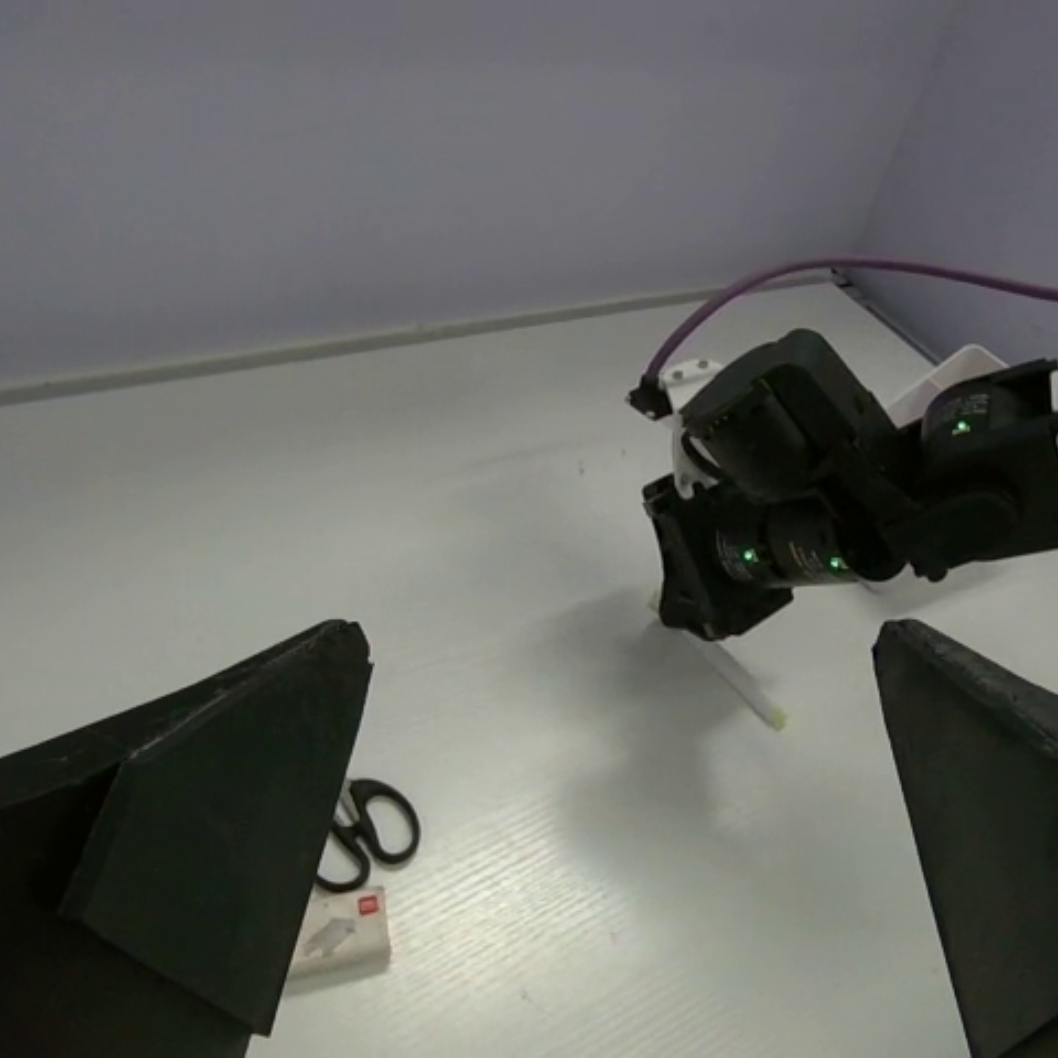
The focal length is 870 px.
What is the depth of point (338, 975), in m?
0.386
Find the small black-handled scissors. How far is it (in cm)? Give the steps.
Pixel: (353, 832)
Edges: (360, 887), (388, 785)
Apparent span = sqrt((388 - 360)**2 + (887 - 785)**2) = 106 px
Physical span ~ 5.2 cm
Distance from the camera = focal length * physical span / apparent span = 870 * 5.2 / 106 = 42.7 cm
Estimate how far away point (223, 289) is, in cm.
67.8
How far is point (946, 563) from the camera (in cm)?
37.9
